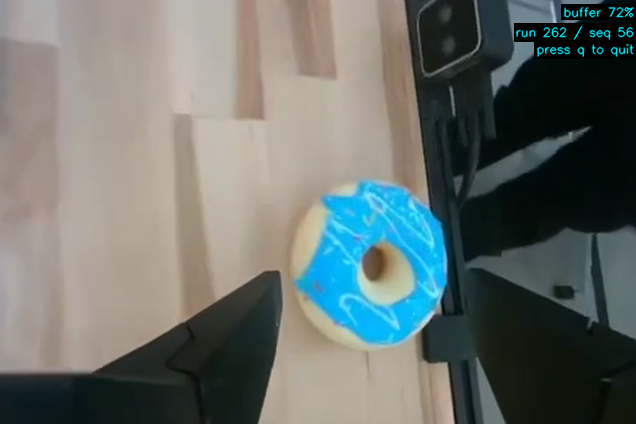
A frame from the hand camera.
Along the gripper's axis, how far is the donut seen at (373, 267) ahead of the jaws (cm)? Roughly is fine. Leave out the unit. 9
